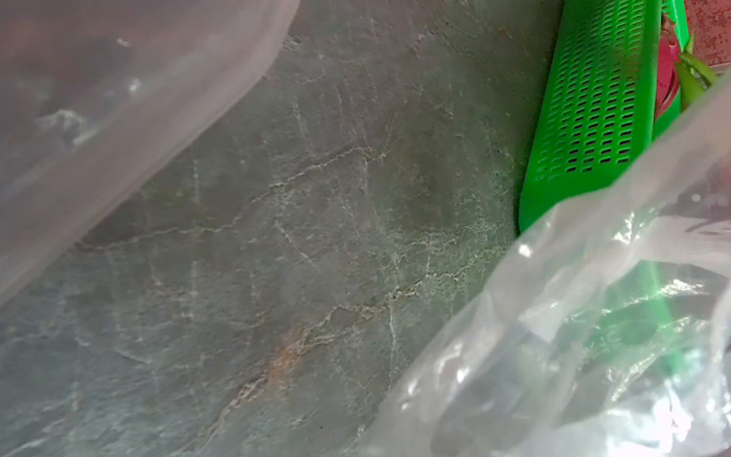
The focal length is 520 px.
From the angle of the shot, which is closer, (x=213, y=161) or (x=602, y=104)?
(x=213, y=161)

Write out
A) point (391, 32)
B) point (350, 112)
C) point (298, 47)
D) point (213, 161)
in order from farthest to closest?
point (391, 32), point (350, 112), point (298, 47), point (213, 161)

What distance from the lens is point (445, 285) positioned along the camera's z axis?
0.907 feet

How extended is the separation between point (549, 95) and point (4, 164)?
0.34 m

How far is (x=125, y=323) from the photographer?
15.6 centimetres

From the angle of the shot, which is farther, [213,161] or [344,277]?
[344,277]

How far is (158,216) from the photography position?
6.41 inches

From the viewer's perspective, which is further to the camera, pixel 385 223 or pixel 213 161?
pixel 385 223

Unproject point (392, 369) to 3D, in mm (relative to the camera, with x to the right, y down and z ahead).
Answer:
(15, 59, 241)

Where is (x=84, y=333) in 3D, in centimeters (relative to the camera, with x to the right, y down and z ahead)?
(-6.6, 2.3, 14.8)

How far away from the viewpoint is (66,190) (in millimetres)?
146

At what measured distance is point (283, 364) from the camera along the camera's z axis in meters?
0.19

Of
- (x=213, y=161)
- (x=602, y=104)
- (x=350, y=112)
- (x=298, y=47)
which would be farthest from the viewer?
(x=602, y=104)

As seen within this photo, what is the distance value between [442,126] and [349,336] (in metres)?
0.12

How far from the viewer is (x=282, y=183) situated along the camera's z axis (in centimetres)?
19.7

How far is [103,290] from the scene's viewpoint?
0.498ft

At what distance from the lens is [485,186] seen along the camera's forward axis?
1.042 feet

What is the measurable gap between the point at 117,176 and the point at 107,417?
2.26 inches

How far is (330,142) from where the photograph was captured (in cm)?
21.6

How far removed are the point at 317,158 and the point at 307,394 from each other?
0.08 m

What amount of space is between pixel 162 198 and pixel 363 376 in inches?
4.17

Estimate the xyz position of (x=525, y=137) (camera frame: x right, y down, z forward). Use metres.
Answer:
(0.122, -0.065, 0.376)

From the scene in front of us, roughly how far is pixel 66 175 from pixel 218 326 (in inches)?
2.27
